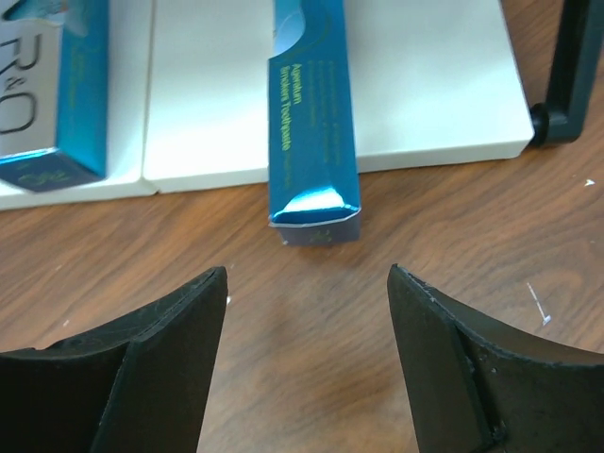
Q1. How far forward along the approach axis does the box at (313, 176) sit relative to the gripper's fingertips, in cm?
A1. 3.6 centimeters

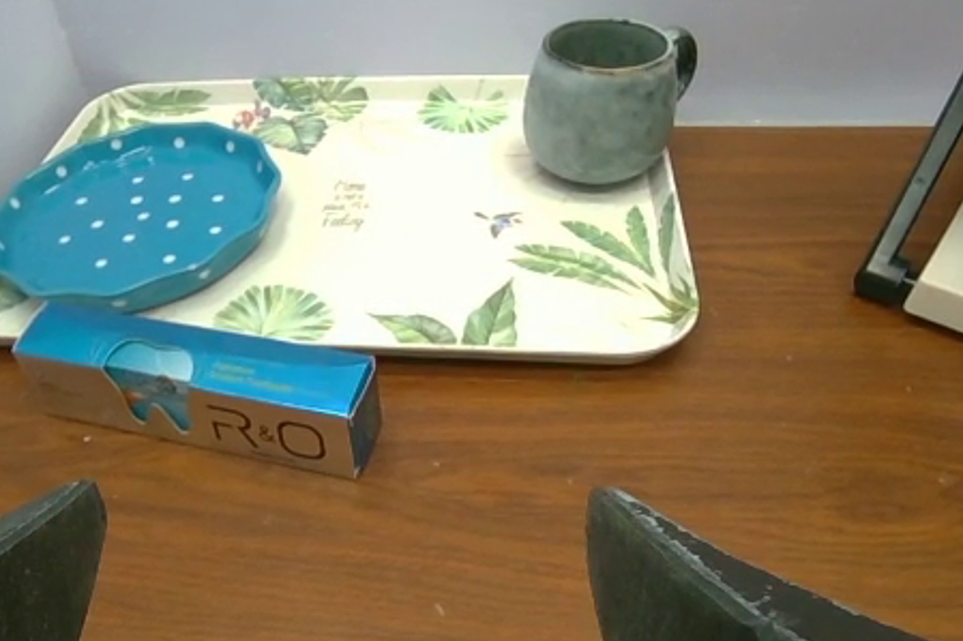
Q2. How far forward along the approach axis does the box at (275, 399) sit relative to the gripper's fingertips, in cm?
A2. 17.0 centimeters

